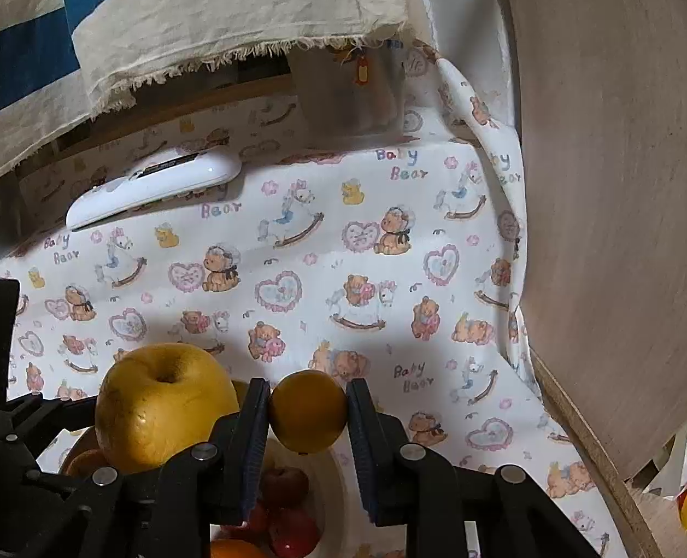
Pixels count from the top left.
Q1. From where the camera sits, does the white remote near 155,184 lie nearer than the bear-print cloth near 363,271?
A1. Yes

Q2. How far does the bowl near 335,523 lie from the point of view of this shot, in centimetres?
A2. 13.1

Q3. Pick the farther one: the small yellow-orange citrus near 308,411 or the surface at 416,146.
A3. surface at 416,146

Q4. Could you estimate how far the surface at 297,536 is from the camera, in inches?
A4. 4.9

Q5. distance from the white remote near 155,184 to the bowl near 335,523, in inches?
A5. 8.6

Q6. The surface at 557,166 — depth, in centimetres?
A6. 18.6

